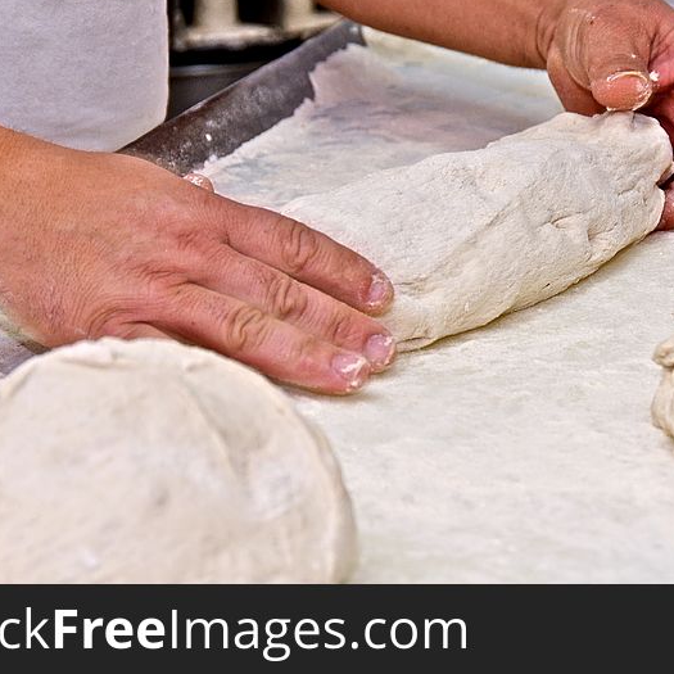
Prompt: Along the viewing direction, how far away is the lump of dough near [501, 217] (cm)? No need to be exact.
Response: 97 centimetres.

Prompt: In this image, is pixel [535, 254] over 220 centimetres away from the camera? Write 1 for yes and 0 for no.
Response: 0

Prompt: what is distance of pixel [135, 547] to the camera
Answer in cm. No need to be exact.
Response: 72 centimetres.

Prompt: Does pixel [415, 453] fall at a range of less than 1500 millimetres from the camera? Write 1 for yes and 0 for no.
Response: 1

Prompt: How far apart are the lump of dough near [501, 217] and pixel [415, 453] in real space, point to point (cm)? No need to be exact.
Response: 17 centimetres.

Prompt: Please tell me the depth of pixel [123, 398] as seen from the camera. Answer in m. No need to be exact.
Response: 0.74 metres.

